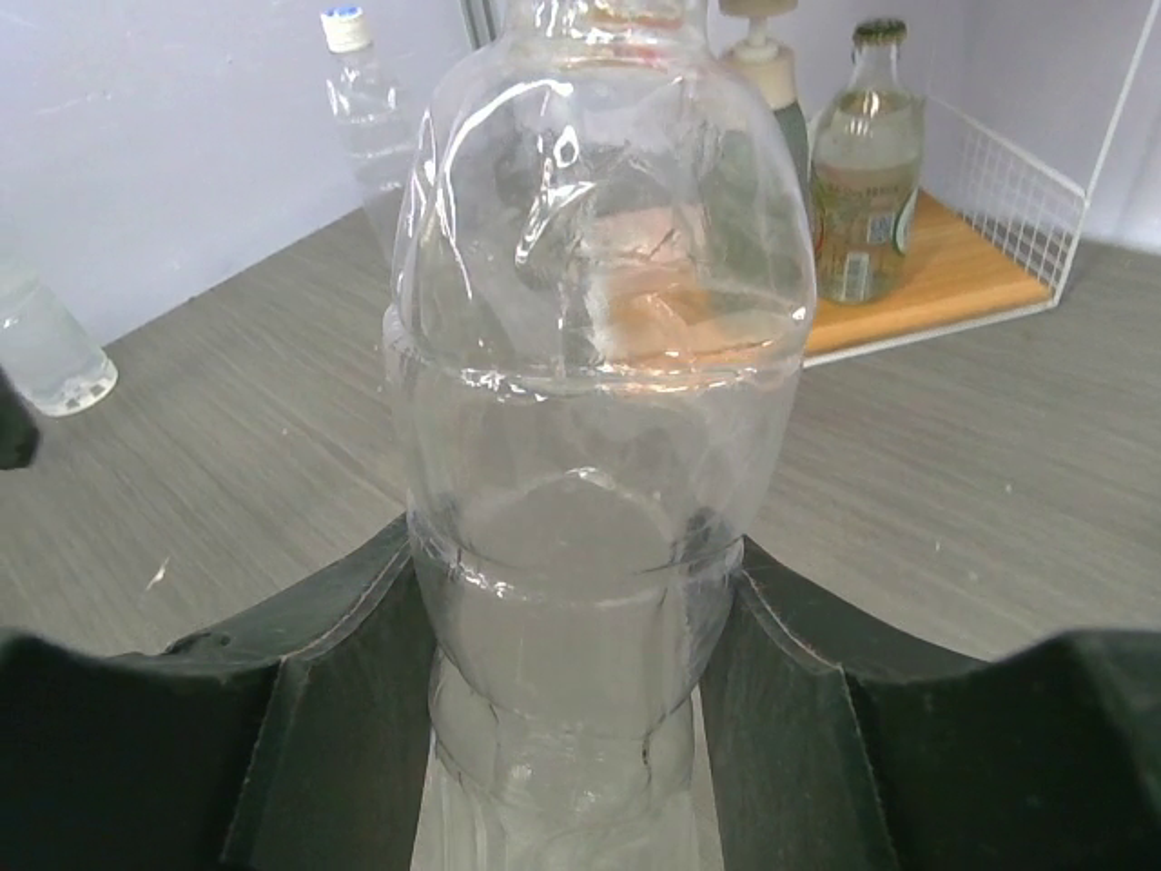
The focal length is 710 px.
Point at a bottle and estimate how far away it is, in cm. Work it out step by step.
Location: (868, 140)
Edge pixels: (813, 156), (920, 164)
Size in pixels = sqrt((920 - 813)**2 + (164 - 156)**2) = 107 px
True size ~ 6.5 cm
Depth = focal length * true size / size in pixels = 710 * 6.5 / 107 = 43.1 cm
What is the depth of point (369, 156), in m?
0.553
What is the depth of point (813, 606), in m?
0.091
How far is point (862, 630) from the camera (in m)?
0.083
